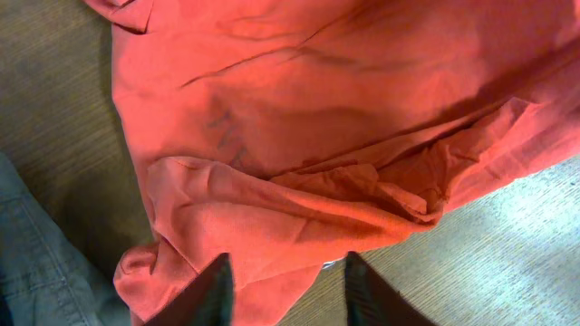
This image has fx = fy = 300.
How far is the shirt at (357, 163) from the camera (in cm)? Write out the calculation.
True size ≈ 35.2 cm
Opposite edges: (133, 163), (555, 163)
Apparent size = 555 − 133 = 422 px
Depth = focal length × true size / apparent size = 300 × 35.2 / 422 = 25.0 cm
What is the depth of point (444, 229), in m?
0.249
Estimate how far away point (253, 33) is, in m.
0.243
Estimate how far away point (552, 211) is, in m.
0.256
